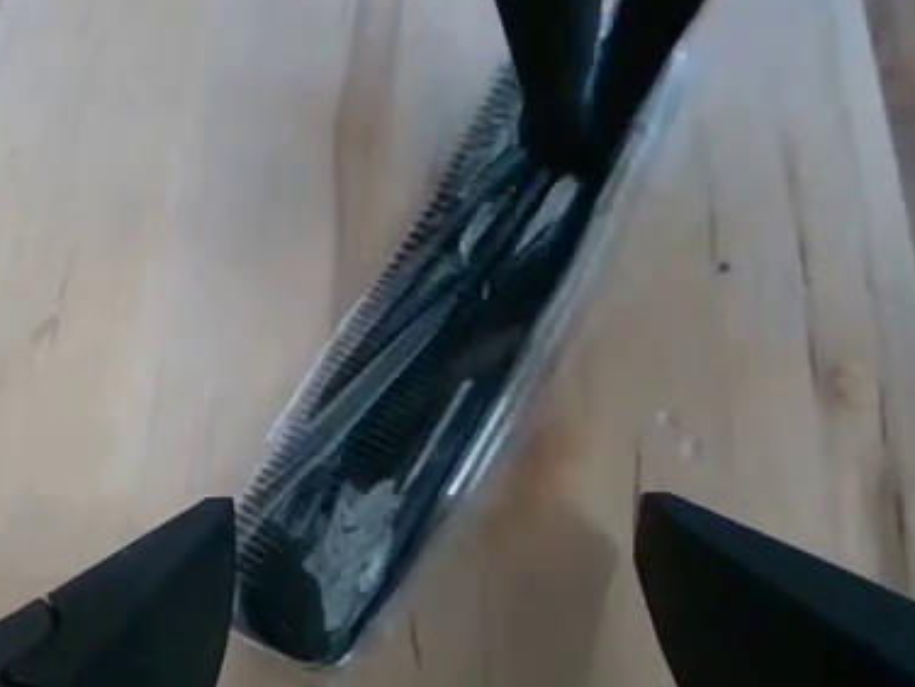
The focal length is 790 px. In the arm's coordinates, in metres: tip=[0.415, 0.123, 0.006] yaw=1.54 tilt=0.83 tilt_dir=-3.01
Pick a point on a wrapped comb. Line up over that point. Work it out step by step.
Wrapped comb: pixel (422, 388)
Spot straight below the gripper: (453, 534)
Error right in the image ≈ -0.004 m
Error up in the image ≈ 0.023 m
Image right, in the arm's axes = (cos(yaw), sin(yaw)) = (cos(1.54), sin(1.54)) = (0.031, 1.000)
Image up, in the arm's axes = (-sin(yaw), cos(yaw)) = (-1.000, 0.031)
Move = error right × image right + error up × image up = -0.004 × (0.031, 1.000) + 0.023 × (-1.000, 0.031) = (-0.023, -0.003) m
New position = tip + move = (0.415, 0.123) + (-0.023, -0.003) = (0.392, 0.120) m
Length of the move = √((-0.023)² + (-0.003)²) = 0.023 m
Lined up before the move (within 0.02 m)? 0.023 ≥ 0.02, so no
